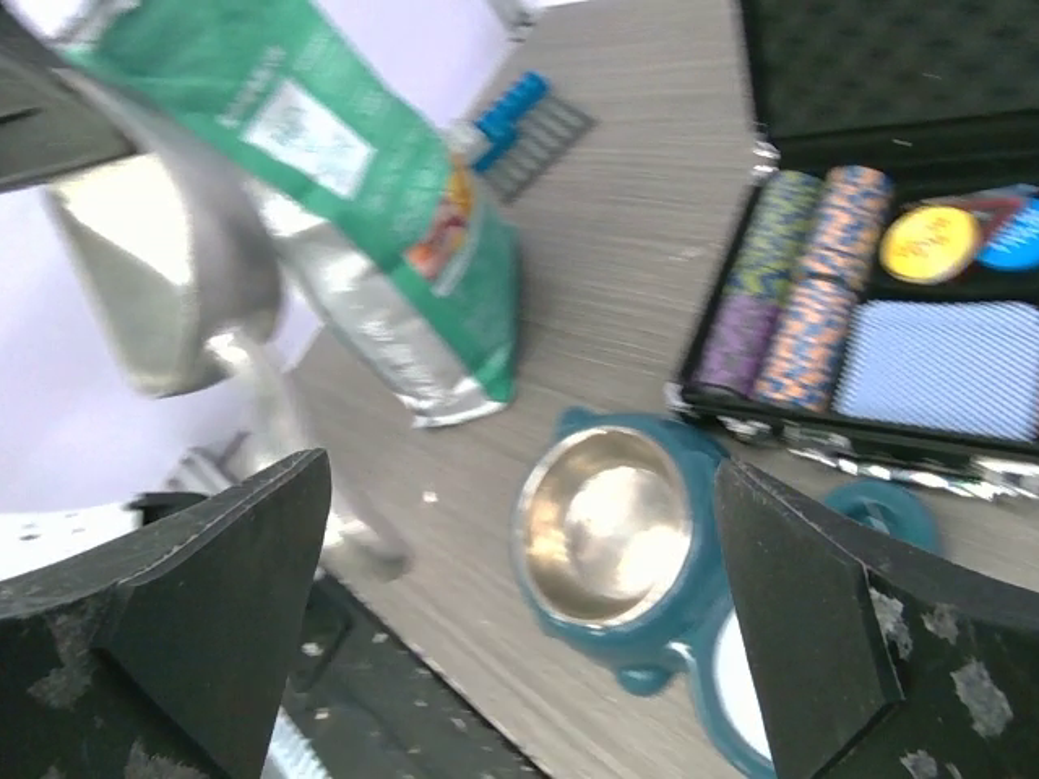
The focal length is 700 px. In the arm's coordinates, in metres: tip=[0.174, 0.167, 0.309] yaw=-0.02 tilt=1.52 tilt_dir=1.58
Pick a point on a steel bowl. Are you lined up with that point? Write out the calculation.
Steel bowl: pixel (604, 520)
Where the gripper would land if lowered straight down: (844, 718)
Gap right in the image ≈ -0.108 m
Gap up in the image ≈ 0.123 m
Image right, in the arm's axes = (cos(yaw), sin(yaw)) = (cos(-0.02), sin(-0.02)) = (1.000, -0.020)
Image up, in the arm's axes = (-sin(yaw), cos(yaw)) = (0.020, 1.000)
Move = gap right · image right + gap up · image up = -0.108 · (1.000, -0.020) + 0.123 · (0.020, 1.000) = (-0.106, 0.125) m
Goal = tip + move = (0.174, 0.167) + (-0.106, 0.125) = (0.068, 0.292) m
Distance to move = √((-0.106)² + 0.125²) = 0.164 m
Lined up (within 0.02 m)? 0.164 ≥ 0.02, so no
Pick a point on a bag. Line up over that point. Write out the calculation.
Bag: pixel (398, 239)
Where the gripper would land if lowered straight down: (844, 718)
Gap right in the image ≈ -0.178 m
Gap up in the image ≈ 0.290 m
Image right, in the arm's axes = (cos(yaw), sin(yaw)) = (cos(-0.02), sin(-0.02)) = (1.000, -0.020)
Image up, in the arm's axes = (-sin(yaw), cos(yaw)) = (0.020, 1.000)
Move = gap right · image right + gap up · image up = -0.178 · (1.000, -0.020) + 0.290 · (0.020, 1.000) = (-0.172, 0.294) m
Goal = tip + move = (0.174, 0.167) + (-0.172, 0.294) = (0.002, 0.461) m
Distance to move = √((-0.172)² + 0.294²) = 0.341 m
Lined up before the move (within 0.02 m)? 0.341 ≥ 0.02, so no
